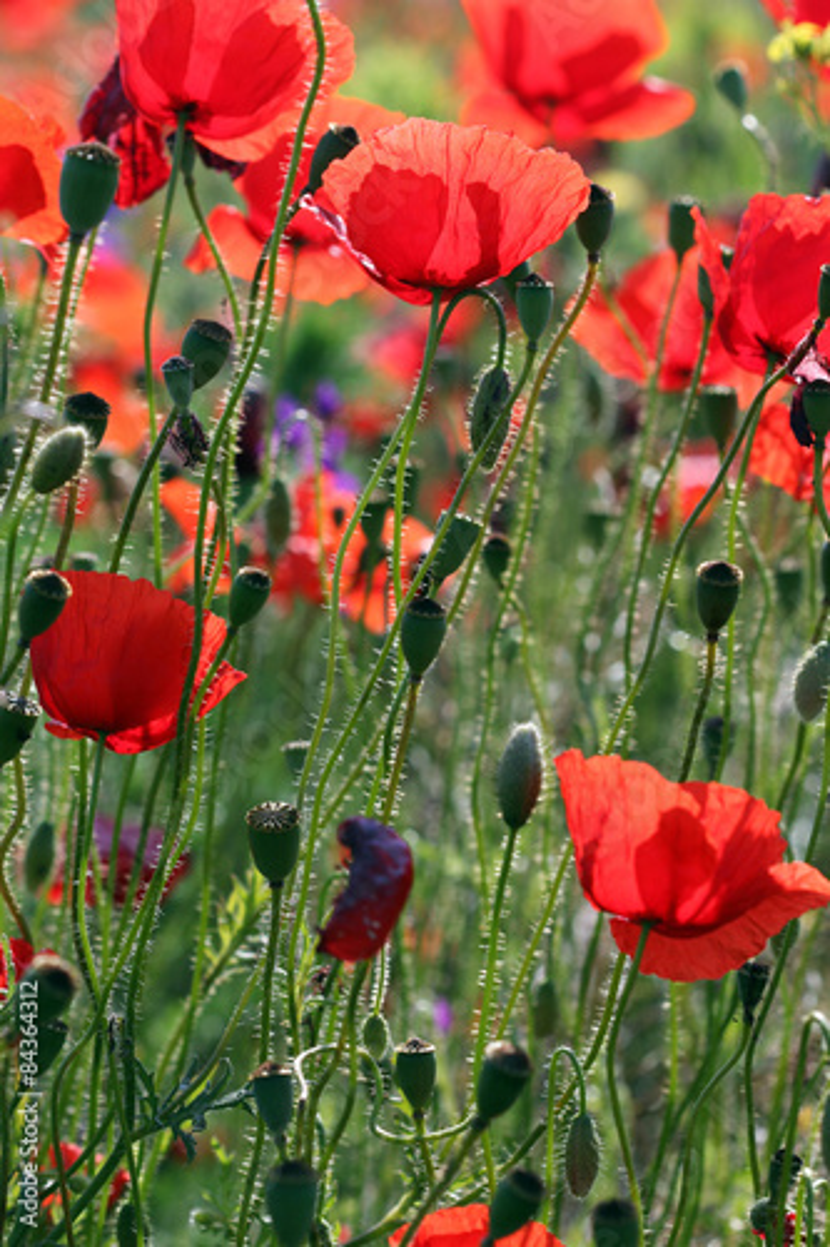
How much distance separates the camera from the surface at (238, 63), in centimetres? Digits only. 58.4
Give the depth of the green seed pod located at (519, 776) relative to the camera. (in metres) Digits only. 0.564
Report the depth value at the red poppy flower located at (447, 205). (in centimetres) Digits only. 55.7
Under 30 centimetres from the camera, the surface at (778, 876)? no
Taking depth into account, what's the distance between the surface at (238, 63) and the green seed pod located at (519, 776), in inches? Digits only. 6.7
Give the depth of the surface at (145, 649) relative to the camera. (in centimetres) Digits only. 54.7
